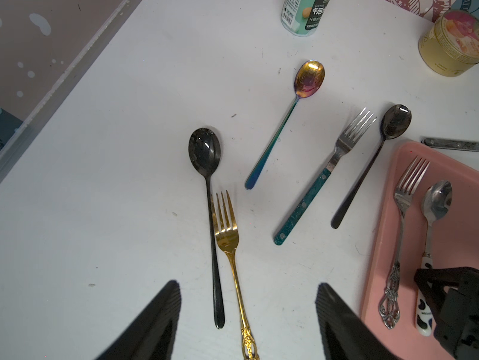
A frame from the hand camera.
A curtain is raised over the photo from its bottom edge. Which of the teal-handled fork @ (354,131) or the gold fork @ (226,235) gets covered first?
A) the teal-handled fork B) the gold fork
Answer: B
When passing the teal-handled fork @ (354,131) over to the gold fork @ (226,235), does the object travel leftward in the photo?
A) no B) yes
Answer: B
If someone who confuses left with right were asked to point at the object on the right here, which would they point at, the teal-handled fork @ (354,131) or the gold fork @ (226,235)?
A) the teal-handled fork B) the gold fork
Answer: B
